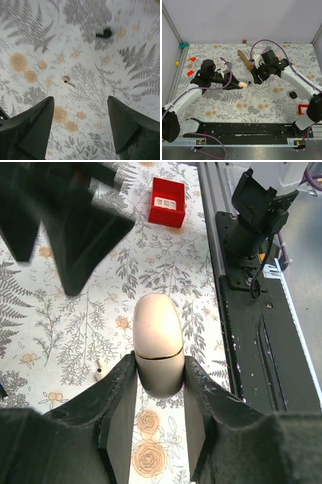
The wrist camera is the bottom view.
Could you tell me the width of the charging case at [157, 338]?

It's about 2.2 cm across.

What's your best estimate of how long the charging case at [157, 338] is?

close to 4.9 cm

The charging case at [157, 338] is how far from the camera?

It's 12.4 cm away.

